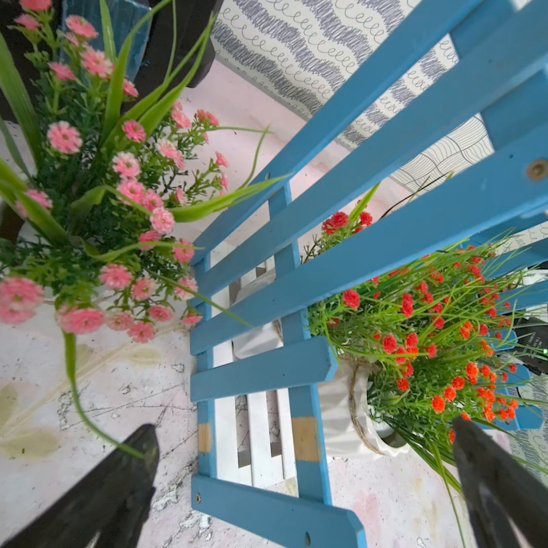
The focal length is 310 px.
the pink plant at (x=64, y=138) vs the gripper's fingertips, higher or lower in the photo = higher
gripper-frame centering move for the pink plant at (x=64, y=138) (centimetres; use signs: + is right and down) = -10, -8
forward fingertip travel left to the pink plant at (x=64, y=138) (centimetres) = 7
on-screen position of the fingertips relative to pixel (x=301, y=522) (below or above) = above
